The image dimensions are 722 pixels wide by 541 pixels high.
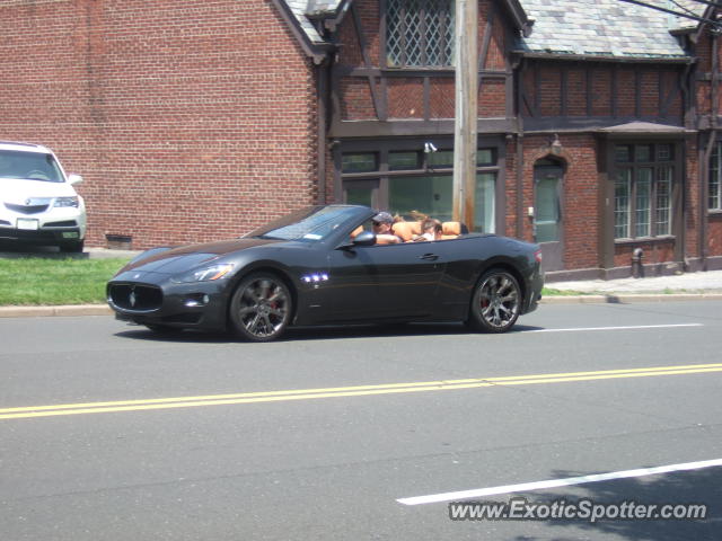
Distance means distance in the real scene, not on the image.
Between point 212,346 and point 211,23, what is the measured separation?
11.1 m

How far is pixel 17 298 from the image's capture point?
13547 mm

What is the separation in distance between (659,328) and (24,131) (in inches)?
569

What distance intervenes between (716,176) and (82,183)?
50.6 ft

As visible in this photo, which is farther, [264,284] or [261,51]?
[261,51]

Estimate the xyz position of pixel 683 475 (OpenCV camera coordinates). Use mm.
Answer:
(1993, 1267, 6969)

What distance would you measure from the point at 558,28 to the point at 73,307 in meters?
14.0

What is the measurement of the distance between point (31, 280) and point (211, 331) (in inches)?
180

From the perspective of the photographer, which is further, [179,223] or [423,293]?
[179,223]

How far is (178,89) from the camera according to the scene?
69.2ft

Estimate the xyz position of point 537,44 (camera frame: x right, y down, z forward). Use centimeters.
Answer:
(361, -463, 2305)

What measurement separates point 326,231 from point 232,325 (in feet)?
5.20

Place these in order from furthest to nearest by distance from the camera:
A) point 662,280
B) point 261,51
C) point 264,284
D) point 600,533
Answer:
point 662,280, point 261,51, point 264,284, point 600,533

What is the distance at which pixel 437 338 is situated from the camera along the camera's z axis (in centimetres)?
1236

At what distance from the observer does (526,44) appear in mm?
22844

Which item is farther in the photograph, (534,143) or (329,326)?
(534,143)

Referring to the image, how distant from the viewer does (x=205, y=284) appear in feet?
35.6

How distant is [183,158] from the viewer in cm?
2127

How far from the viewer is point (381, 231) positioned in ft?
41.1

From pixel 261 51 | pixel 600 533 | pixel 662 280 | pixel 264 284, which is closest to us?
pixel 600 533

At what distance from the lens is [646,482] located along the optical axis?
265 inches

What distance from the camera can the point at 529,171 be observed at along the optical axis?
23.4m

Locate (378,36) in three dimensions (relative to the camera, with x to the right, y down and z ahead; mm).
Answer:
(317, -4244, 20422)
